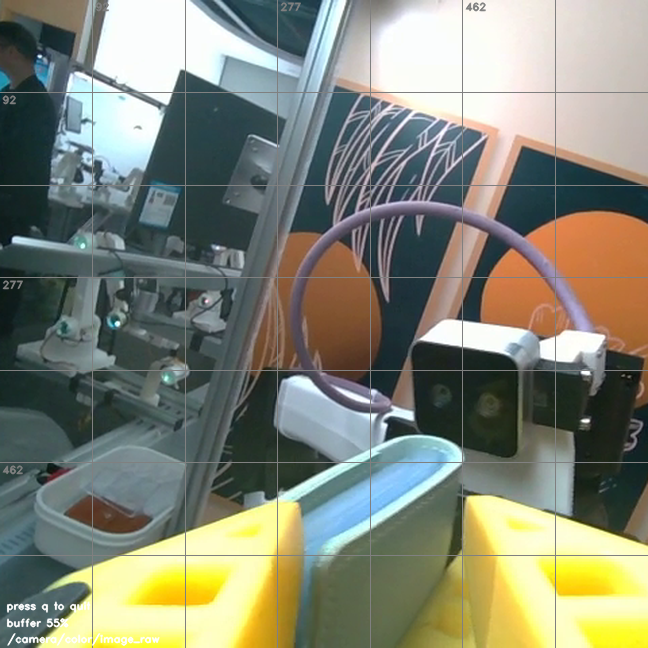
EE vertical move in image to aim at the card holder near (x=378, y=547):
down
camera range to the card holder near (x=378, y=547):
11 centimetres
